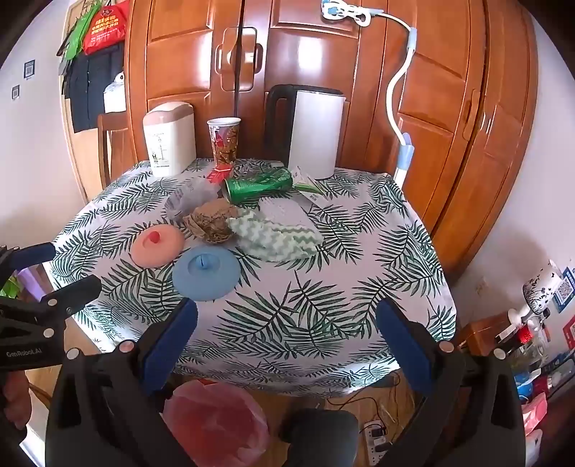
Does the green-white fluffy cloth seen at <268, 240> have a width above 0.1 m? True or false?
False
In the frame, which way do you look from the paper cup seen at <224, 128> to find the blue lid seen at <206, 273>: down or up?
Down
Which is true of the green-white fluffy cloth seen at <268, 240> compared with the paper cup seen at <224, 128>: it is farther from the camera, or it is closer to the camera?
Closer
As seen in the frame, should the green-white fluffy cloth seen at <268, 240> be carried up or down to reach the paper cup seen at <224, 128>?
Up
